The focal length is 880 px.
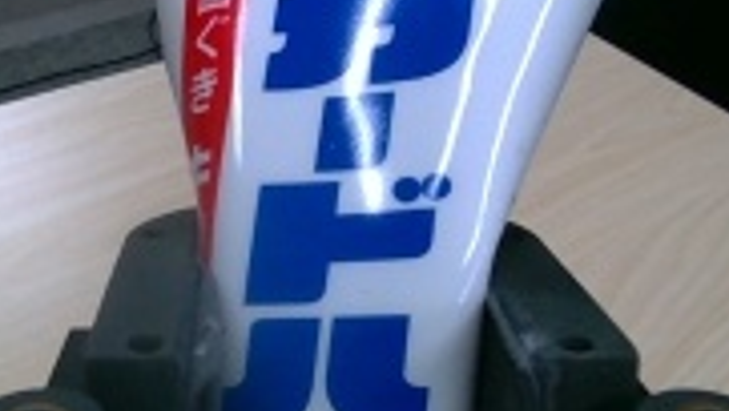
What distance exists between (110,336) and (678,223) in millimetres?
398

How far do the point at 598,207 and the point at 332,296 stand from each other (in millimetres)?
367

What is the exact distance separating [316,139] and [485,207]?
0.058 feet

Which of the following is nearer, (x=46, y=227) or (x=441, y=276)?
(x=441, y=276)

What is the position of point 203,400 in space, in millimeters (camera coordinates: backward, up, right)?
(-80, -18, -15)

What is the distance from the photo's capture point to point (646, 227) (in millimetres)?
429

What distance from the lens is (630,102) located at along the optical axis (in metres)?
0.51

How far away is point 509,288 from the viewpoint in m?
0.09

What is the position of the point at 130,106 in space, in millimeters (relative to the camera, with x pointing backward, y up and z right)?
(-418, 48, -115)

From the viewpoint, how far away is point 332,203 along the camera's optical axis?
0.277ft

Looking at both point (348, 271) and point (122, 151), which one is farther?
point (122, 151)

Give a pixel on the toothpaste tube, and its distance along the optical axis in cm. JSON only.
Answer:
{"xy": [376, 207], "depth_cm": 8.5}

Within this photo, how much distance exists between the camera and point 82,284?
1.075 feet

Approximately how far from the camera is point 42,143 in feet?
1.26

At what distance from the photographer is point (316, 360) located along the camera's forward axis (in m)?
0.09

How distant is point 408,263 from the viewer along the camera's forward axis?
0.09 meters

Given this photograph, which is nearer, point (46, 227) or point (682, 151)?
point (46, 227)

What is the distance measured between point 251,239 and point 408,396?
0.071ft
